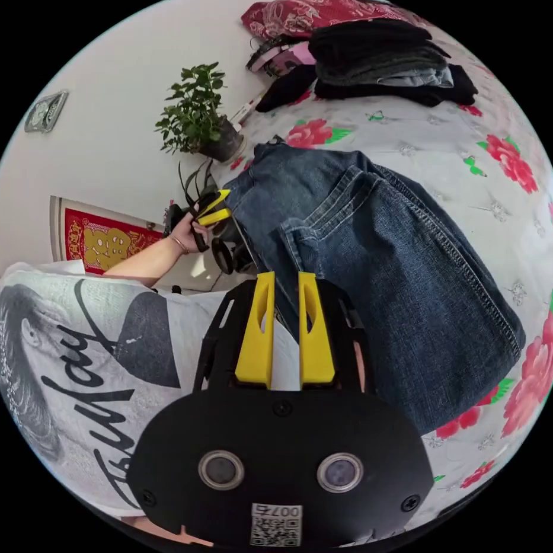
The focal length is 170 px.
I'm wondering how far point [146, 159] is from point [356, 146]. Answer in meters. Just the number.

1.625

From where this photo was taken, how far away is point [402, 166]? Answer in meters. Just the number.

0.304

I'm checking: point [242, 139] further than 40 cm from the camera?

yes

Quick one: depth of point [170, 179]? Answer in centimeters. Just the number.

124.2

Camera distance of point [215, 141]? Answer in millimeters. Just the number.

757

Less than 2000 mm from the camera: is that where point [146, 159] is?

yes

